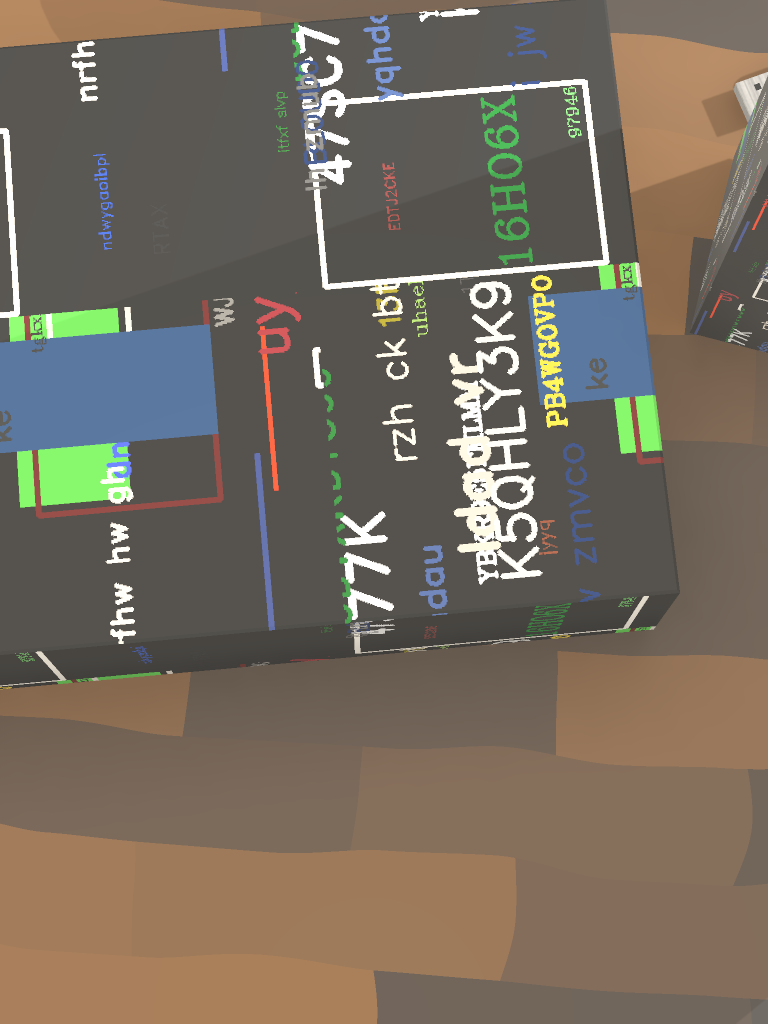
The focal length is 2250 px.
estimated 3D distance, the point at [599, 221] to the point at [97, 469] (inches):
5.8
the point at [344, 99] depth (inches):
23.6
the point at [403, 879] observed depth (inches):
24.0
